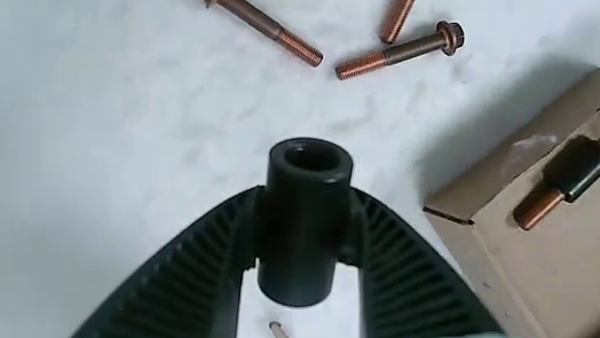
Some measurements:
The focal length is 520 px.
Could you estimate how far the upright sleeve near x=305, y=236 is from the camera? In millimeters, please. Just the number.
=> 118
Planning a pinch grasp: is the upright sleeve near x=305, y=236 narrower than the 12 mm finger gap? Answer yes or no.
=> No.
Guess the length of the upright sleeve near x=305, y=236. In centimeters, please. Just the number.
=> 4.1
